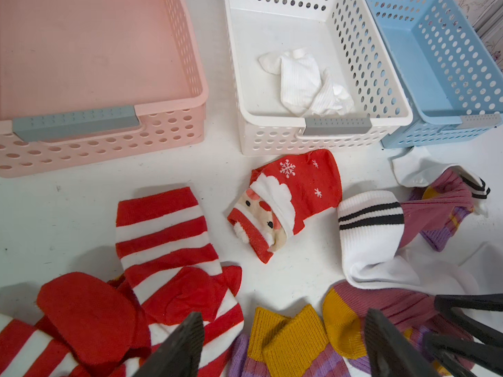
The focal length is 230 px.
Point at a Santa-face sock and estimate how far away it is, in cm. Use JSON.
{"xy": [295, 189], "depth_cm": 28.7}
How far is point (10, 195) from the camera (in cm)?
22.3
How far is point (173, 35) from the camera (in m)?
0.328
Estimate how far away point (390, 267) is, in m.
0.273
